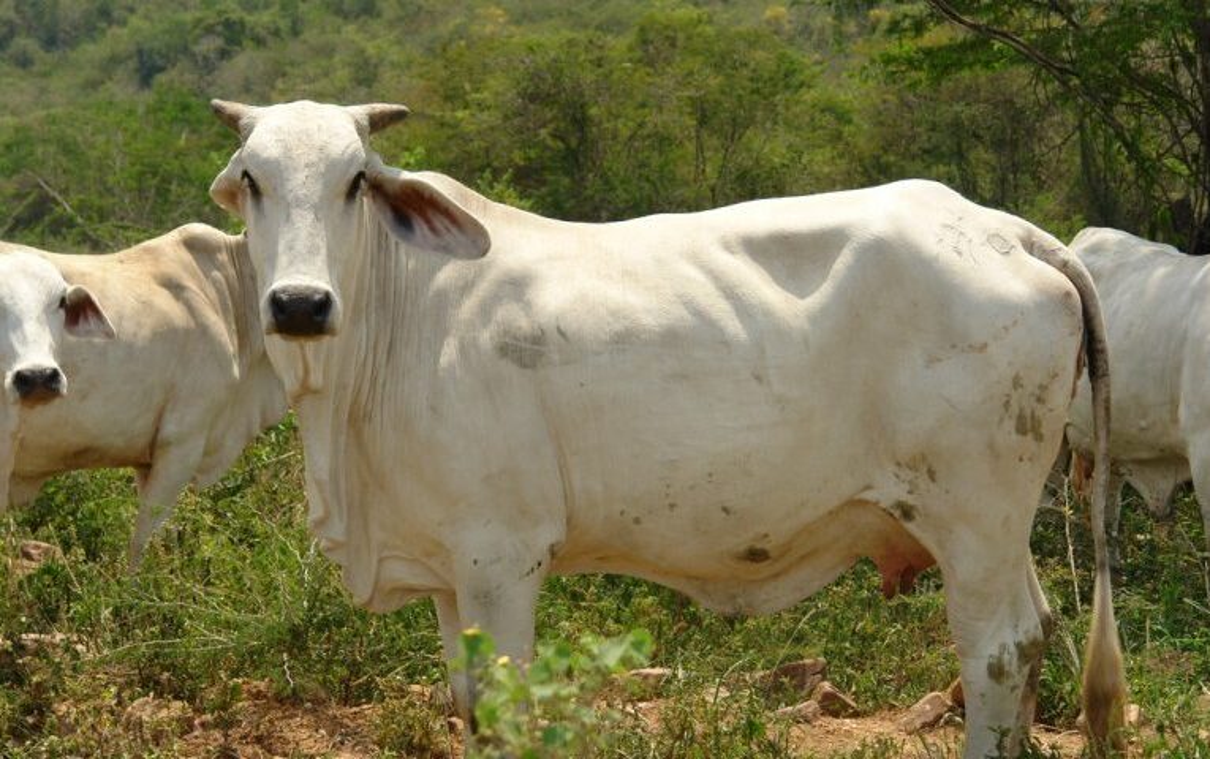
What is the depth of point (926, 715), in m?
5.582
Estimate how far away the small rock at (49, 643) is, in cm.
601.2
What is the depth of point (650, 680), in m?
5.848
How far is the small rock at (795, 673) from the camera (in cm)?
600.0
